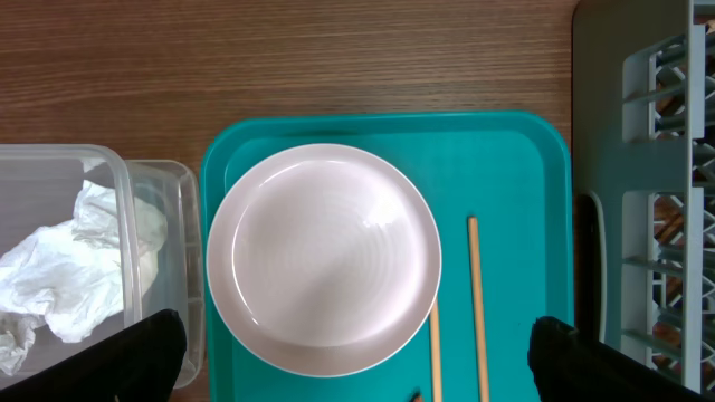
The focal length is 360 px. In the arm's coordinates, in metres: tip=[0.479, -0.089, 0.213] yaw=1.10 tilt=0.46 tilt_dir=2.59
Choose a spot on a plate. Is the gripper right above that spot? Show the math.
Plate: at (324, 256)
Going straight down, the gripper lands at: (347, 241)
Offset right in the image ≈ -0.020 m
Offset up in the image ≈ -0.012 m
Image right, in the arm's axes = (cos(yaw), sin(yaw)) = (cos(1.10), sin(1.10)) = (0.454, 0.891)
Image up, in the arm's axes = (-sin(yaw), cos(yaw)) = (-0.891, 0.454)
Move = offset right × image right + offset up × image up = -0.020 × (0.454, 0.891) + (-0.012) × (-0.891, 0.454) = (0.002, -0.023) m
Goal = tip + move = (0.479, -0.089) + (0.002, -0.023) = (0.481, -0.112) m
Distance to move = √(0.002² + (-0.023)²) = 0.023 m
Lined up (within 0.02 m)? 0.023 ≥ 0.02, so no
